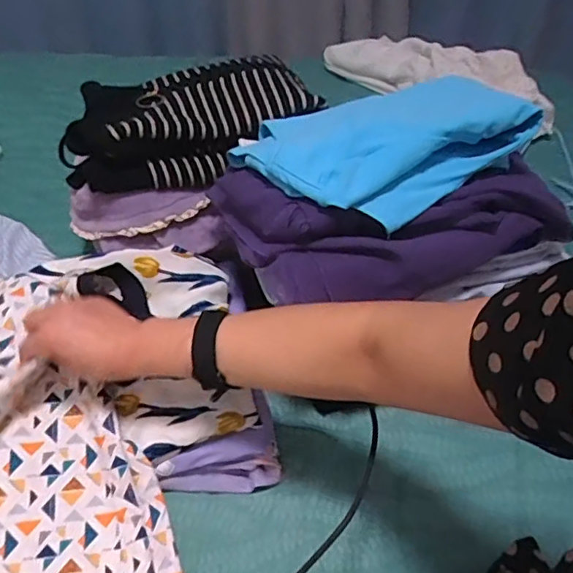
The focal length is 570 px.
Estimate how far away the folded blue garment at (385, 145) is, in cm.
58.2
